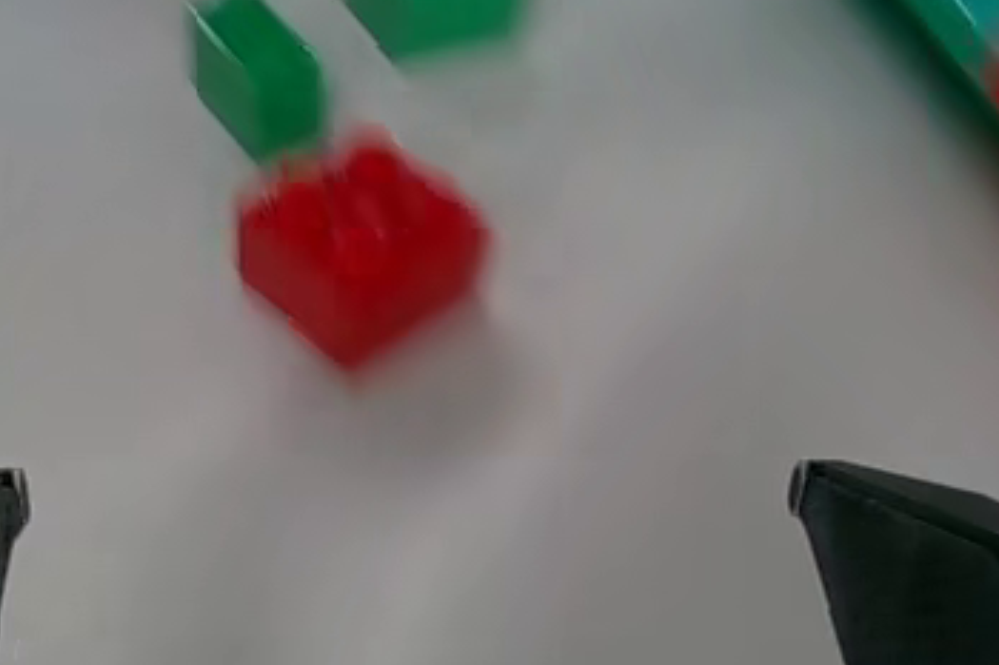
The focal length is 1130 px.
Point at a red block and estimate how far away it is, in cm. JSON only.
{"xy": [358, 246], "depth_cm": 18.6}
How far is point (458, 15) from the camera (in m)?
0.250
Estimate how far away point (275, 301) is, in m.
0.201
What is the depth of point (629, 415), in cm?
19.6
